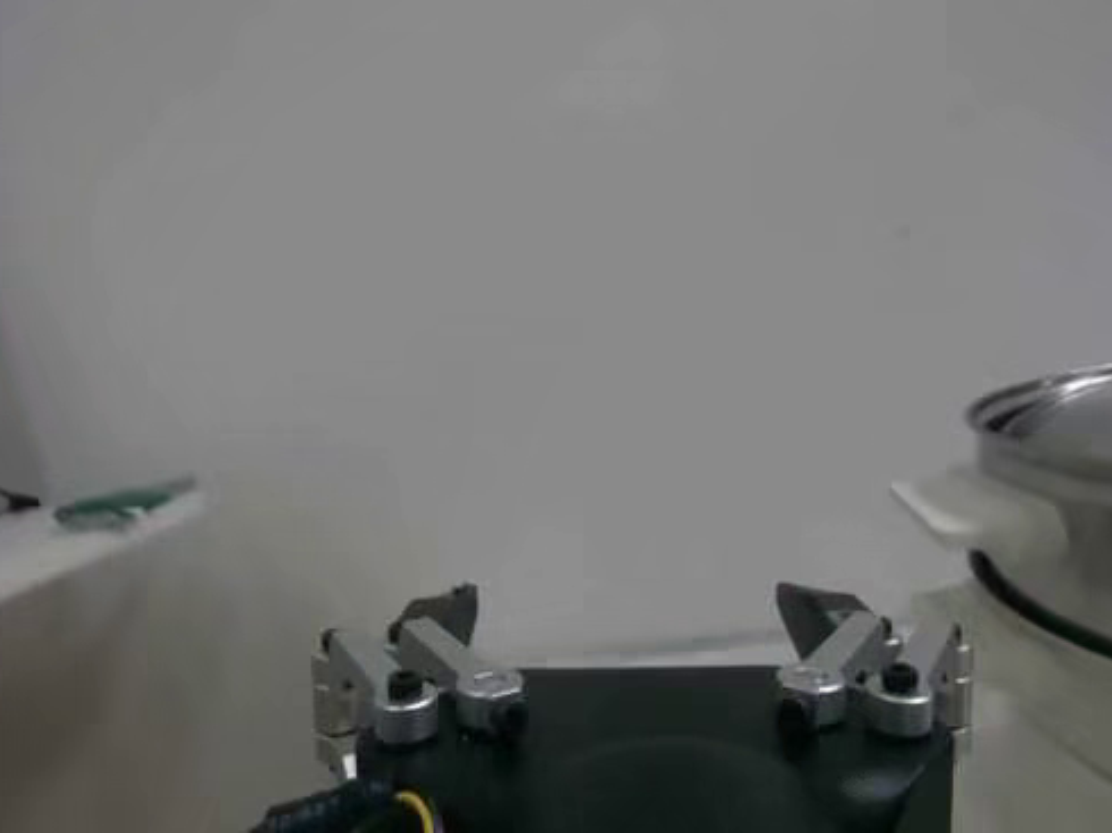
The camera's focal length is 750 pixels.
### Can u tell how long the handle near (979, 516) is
2.9 in

